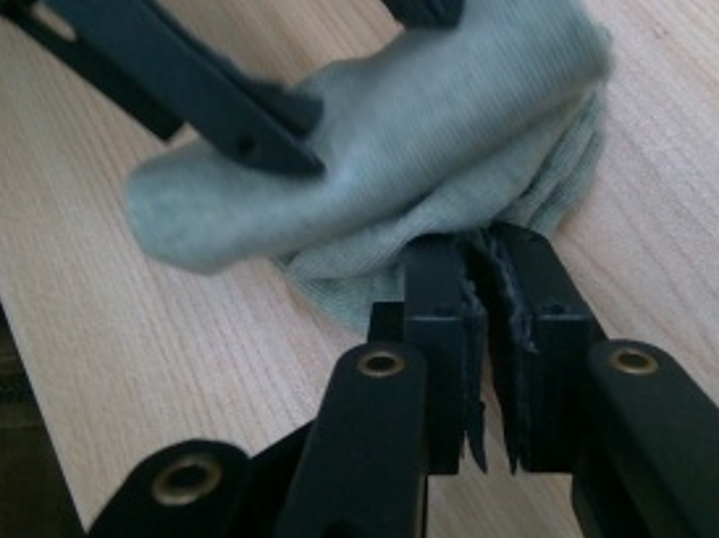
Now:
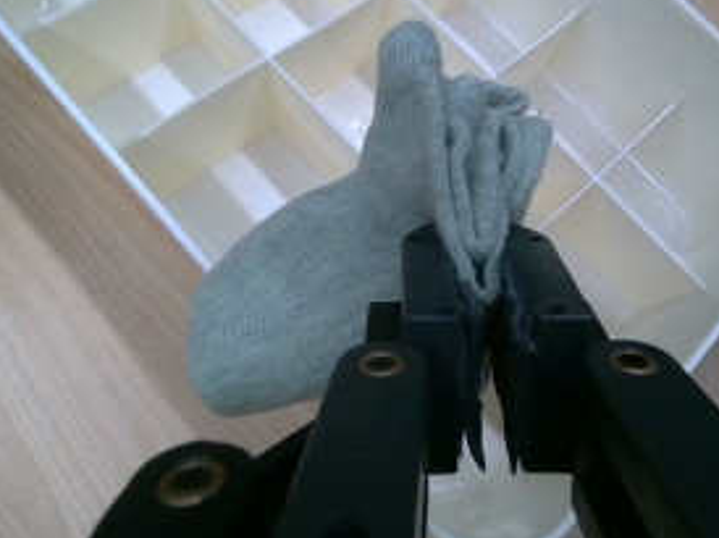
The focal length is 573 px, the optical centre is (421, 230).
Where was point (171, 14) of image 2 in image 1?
out of view
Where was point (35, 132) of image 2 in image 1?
out of view
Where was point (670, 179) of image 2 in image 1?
out of view
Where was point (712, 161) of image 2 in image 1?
out of view
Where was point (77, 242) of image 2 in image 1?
out of view
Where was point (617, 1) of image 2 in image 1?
out of view
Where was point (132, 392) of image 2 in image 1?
out of view
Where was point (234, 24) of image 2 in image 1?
out of view
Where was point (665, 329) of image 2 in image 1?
out of view
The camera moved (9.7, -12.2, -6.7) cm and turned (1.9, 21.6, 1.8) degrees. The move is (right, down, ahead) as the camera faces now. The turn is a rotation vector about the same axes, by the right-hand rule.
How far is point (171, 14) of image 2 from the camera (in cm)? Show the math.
Match in image 1: out of view, so can't triangulate
Depth by eye: about 23.5 cm
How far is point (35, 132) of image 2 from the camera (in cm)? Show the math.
Match in image 1: out of view, so can't triangulate
Depth by eye: about 23.5 cm
